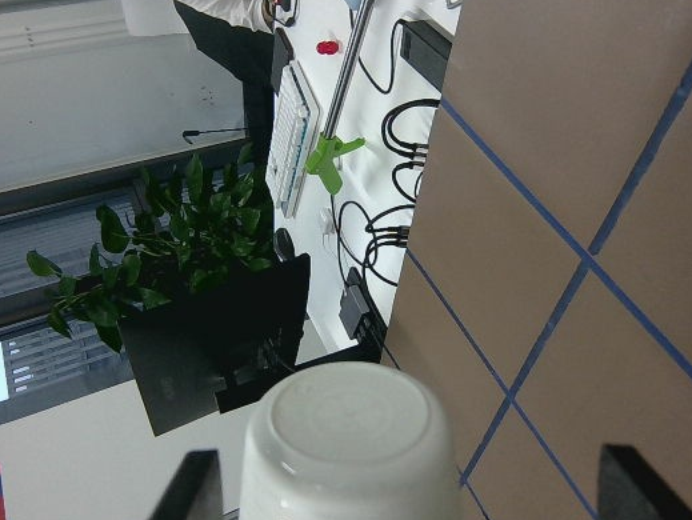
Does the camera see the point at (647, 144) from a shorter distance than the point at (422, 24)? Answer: Yes.
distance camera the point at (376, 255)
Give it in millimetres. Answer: Somewhere near 1085mm.
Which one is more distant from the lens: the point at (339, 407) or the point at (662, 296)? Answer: The point at (662, 296) is further away.
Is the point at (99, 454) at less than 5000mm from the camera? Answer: Yes.
